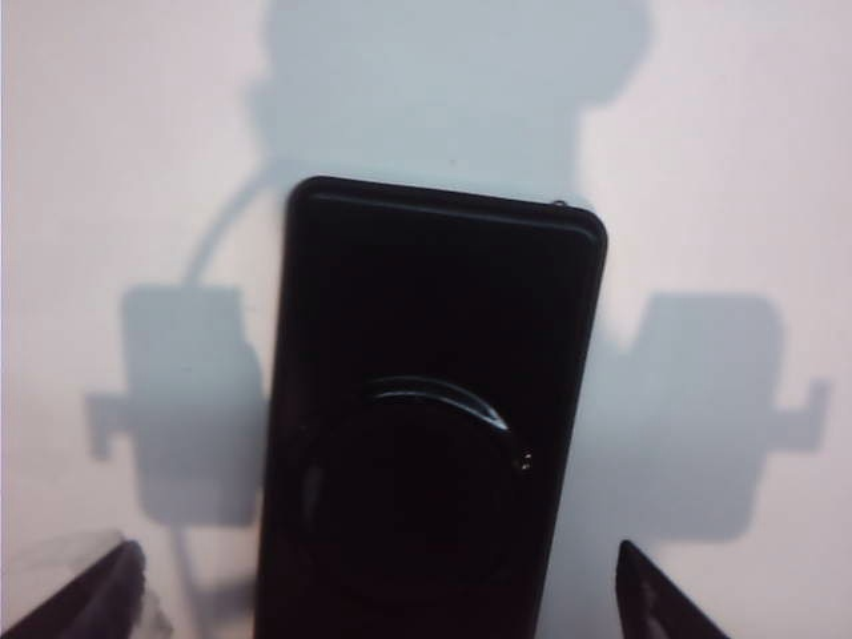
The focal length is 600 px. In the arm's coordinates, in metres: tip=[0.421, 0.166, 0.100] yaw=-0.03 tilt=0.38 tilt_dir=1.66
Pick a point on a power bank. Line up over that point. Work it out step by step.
Power bank: at (426, 426)
Going straight down, the gripper lands at: (405, 451)
Gap right in the image ≈ 0.005 m
Gap up in the image ≈ 0.006 m
Image right, in the arm's axes = (cos(yaw), sin(yaw)) = (cos(-0.03), sin(-0.03)) = (1.000, -0.030)
Image up, in the arm's axes = (-sin(yaw), cos(yaw)) = (0.030, 1.000)
Move = gap right · image right + gap up · image up = 0.005 · (1.000, -0.030) + 0.006 · (0.030, 1.000) = (0.005, 0.006) m
Goal = tip + move = (0.421, 0.166) + (0.005, 0.006) = (0.426, 0.172) m
Length of the move = √(0.005² + 0.006²) = 0.008 m
Lined up already (within 0.02 m)? 0.008 < 0.02, so yes
